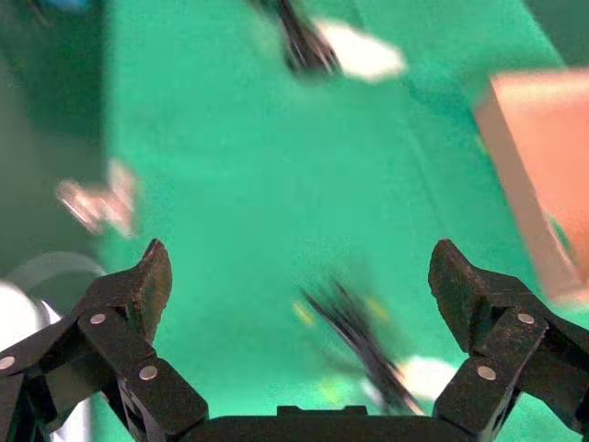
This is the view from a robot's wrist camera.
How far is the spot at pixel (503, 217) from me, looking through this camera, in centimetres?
42.8 centimetres, roughly.
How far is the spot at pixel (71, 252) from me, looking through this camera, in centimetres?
36.5 centimetres, roughly.
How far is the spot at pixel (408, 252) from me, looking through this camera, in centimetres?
39.8 centimetres, roughly.
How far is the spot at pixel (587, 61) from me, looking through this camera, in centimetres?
60.2 centimetres, roughly.
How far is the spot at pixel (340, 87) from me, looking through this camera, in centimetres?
49.9 centimetres, roughly.
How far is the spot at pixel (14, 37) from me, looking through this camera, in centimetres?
48.9 centimetres, roughly.
